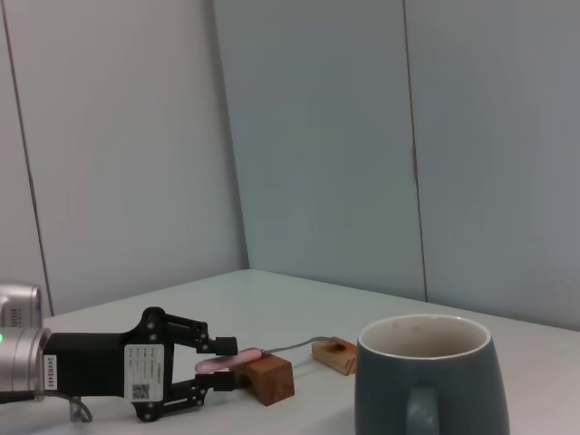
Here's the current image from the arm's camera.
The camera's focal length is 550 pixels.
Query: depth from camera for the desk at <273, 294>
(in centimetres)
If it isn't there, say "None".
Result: 80.3 centimeters
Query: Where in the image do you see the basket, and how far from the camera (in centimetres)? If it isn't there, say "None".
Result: None
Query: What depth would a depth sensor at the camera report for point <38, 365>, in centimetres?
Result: 40.5 centimeters
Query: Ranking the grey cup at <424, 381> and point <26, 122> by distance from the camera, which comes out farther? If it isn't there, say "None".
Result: Point <26, 122>
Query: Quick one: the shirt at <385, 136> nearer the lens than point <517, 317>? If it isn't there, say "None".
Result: None
